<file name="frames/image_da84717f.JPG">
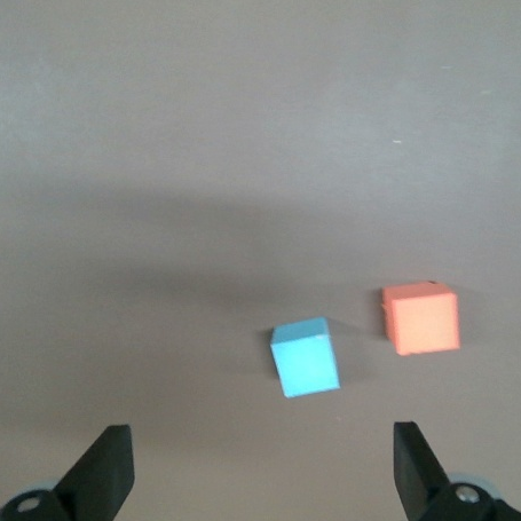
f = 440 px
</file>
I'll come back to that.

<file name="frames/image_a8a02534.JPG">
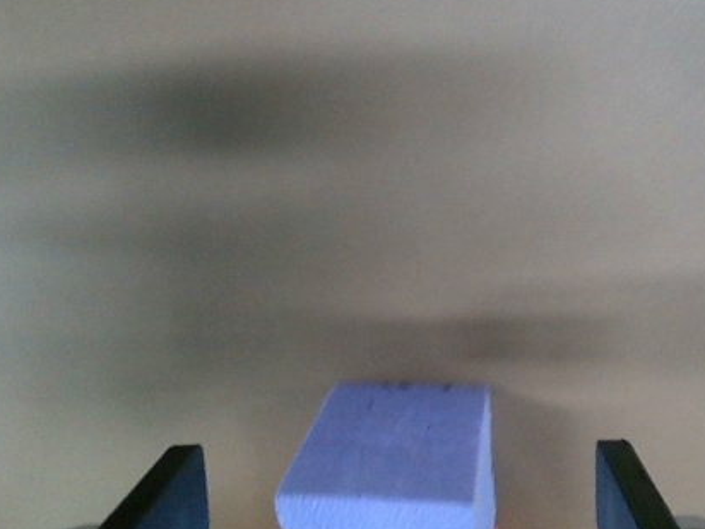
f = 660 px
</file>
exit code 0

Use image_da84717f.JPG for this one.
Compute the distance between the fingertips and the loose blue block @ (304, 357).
Distance from the claw tips to the loose blue block @ (304, 357) is estimated at 30.0 cm.

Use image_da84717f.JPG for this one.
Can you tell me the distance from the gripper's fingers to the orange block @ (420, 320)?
Straight-line range from the fingertips to the orange block @ (420, 320): 31.4 cm.

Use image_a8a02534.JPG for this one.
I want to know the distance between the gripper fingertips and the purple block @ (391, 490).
From the end effector fingertips to the purple block @ (391, 490) it is 3.4 cm.

